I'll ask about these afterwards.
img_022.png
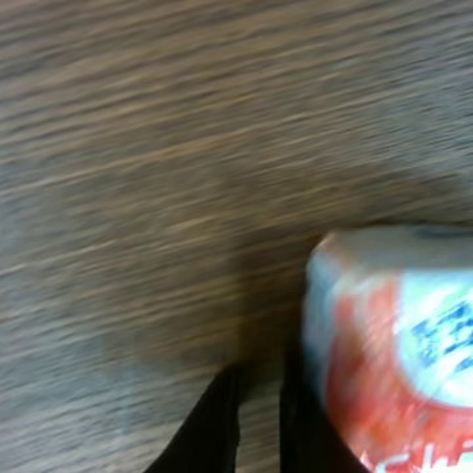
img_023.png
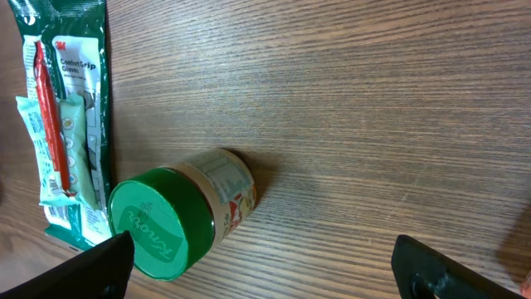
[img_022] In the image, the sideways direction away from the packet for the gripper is left.
